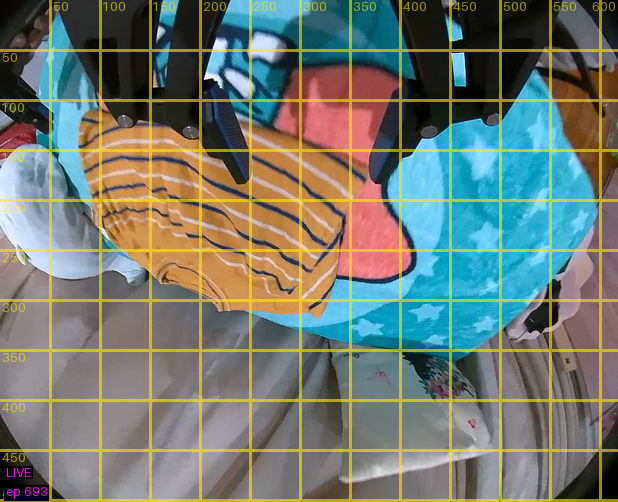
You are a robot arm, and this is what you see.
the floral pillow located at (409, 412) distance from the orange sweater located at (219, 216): 0.391 m
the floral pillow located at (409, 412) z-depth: 0.274 m
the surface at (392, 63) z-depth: 0.166 m
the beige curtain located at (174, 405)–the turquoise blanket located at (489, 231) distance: 0.528 m
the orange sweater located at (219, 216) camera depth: 0.259 m
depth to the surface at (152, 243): 0.313 m
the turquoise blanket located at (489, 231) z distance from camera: 0.252 m
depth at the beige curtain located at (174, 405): 0.260 m
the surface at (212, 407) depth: 0.288 m
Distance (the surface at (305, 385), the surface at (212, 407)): 0.172 m
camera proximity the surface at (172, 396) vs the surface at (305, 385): the surface at (172, 396)
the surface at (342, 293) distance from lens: 0.351 m
